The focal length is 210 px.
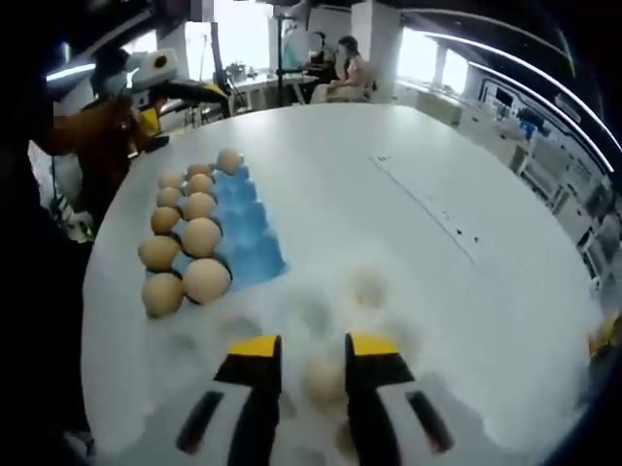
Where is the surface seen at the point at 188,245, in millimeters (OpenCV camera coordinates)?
(-114, 5, 161)

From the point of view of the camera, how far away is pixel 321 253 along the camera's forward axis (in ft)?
0.683

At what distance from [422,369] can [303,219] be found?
20.0 centimetres

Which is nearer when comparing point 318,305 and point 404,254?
point 318,305

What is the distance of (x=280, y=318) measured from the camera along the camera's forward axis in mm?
137

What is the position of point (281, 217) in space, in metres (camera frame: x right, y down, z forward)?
(-0.039, -0.026, 0.241)

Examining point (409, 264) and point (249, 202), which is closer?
point (409, 264)

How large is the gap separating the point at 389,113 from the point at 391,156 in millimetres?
442

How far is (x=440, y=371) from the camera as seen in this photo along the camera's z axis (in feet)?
0.403

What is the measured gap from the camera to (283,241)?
0.715ft

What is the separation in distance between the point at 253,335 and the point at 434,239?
0.228 meters

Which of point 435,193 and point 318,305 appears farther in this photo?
point 435,193

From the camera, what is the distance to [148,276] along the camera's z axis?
151 millimetres

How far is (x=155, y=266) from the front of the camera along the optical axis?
0.153 metres

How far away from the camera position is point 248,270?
0.548ft

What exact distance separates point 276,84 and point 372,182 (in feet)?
6.431

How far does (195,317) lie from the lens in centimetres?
13.3
